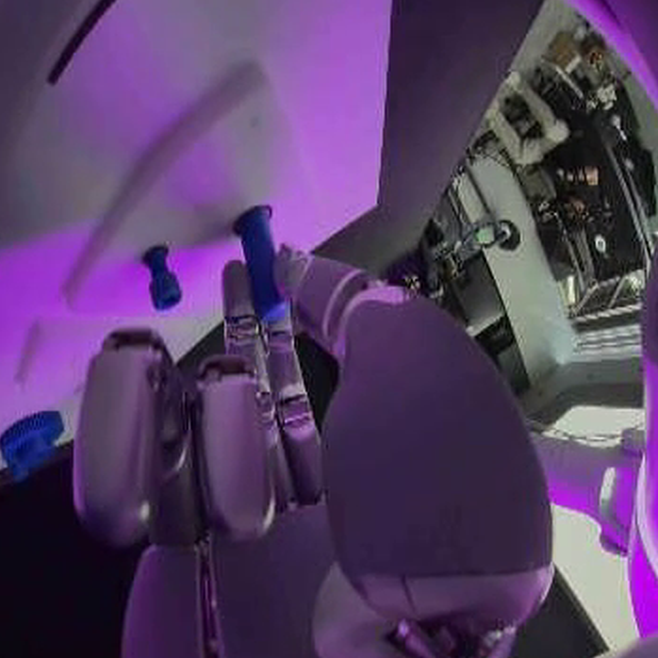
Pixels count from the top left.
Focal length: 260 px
Of the surface at 361,178 and the blue peg located at 255,263, the one nearer the lens is the blue peg located at 255,263.
The estimated depth of the surface at 202,208 from the camera is 97 mm.
The z-distance from the camera to the surface at 421,272 is 554 mm.
In the depth comparison of the surface at 185,313 and the surface at 445,93, the closer one is the surface at 445,93.
Measured from the camera, the surface at 532,349 is 2443 mm away.
In this image, the depth of the surface at 470,121 is roughly 163 mm.
